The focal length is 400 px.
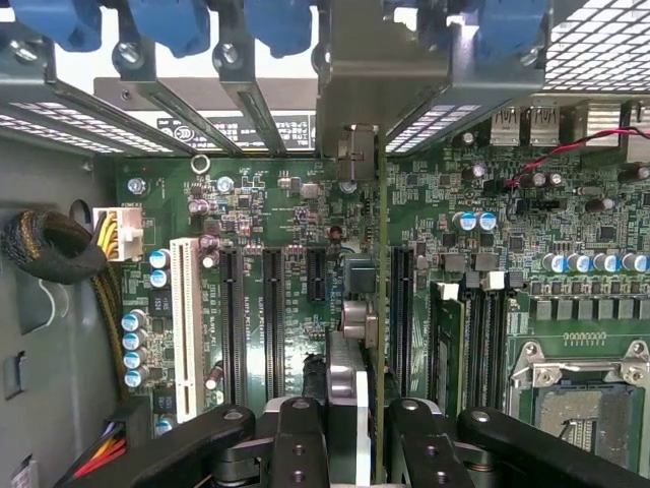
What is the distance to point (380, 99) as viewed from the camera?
0.099 m

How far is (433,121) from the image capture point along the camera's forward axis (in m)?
0.115

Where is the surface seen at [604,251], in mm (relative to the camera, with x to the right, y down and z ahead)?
(140, 1, 198)

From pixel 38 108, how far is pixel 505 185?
16.9cm

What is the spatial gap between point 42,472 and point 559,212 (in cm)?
24.7

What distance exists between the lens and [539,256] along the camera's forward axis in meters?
0.197

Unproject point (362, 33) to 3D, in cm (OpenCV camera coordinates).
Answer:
(0.7, -4.2, 7.8)

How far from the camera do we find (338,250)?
194 mm

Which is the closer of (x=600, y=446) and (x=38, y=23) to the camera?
(x=38, y=23)

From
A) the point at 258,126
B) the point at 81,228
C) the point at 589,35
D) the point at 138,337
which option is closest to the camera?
the point at 589,35

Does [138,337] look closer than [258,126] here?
No

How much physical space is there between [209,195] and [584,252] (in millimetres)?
186

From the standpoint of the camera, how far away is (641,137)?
0.536ft

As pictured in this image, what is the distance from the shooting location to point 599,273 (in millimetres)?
198

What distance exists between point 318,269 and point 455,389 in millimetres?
80

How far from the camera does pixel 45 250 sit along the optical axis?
0.130 meters

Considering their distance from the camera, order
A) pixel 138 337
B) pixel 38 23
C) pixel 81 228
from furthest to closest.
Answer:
pixel 138 337
pixel 81 228
pixel 38 23

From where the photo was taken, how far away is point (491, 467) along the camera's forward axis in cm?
9.2

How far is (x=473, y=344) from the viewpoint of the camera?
0.197 meters

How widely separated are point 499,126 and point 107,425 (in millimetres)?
218

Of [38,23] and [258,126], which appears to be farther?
[258,126]

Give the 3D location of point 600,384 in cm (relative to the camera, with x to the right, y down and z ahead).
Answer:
(14.1, 6.9, 20.1)
